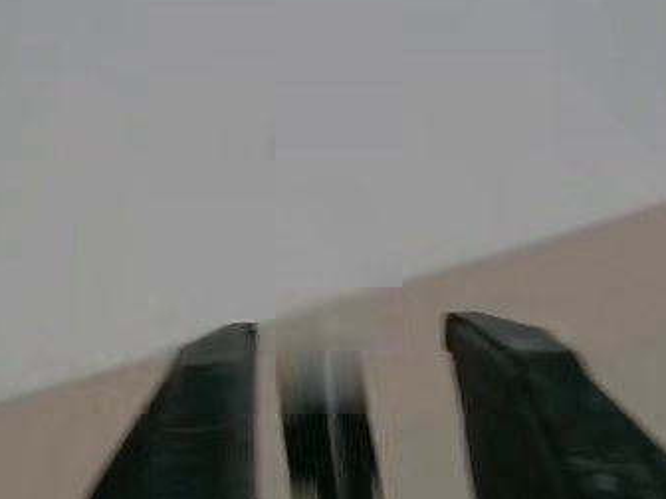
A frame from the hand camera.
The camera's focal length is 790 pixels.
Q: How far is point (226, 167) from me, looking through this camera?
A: 59.5 cm
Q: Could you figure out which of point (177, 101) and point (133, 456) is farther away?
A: point (177, 101)
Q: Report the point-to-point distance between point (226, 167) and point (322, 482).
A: 50.6 cm
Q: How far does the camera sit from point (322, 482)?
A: 10.3 cm
